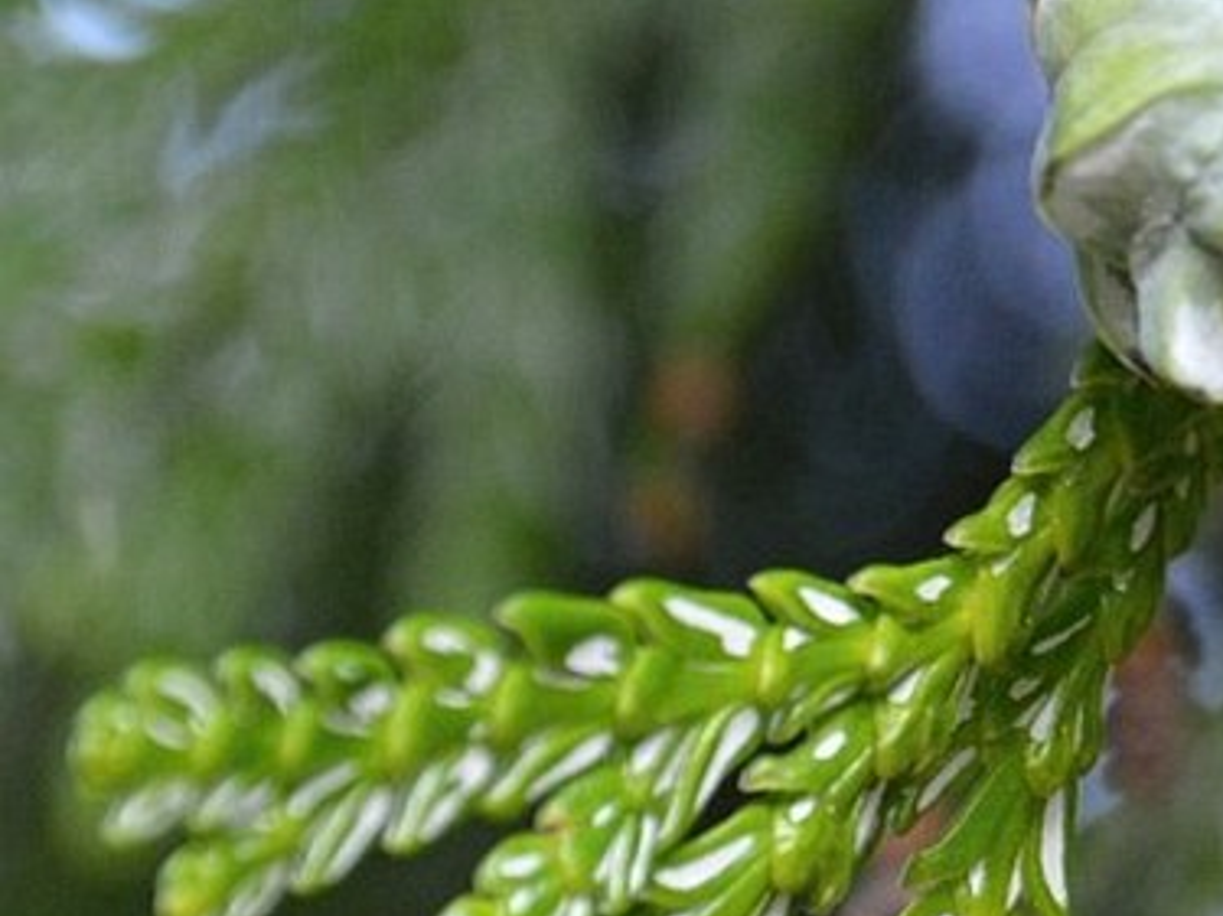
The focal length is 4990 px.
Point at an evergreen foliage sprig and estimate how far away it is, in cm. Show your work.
Position in the image: (693, 728)
Endpoints: (125, 836), (1143, 630)
Size in the image = sqrt((1143 - 125)^2 + (836 - 630)^2) = 1039 px
Real size: about 3.6 cm
Depth = focal length * real size / size in the image = 4990 * 3.6 / 1039 = 17.3 cm
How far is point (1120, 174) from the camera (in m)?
0.155
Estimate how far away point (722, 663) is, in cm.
17.7
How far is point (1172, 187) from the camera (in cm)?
15.5
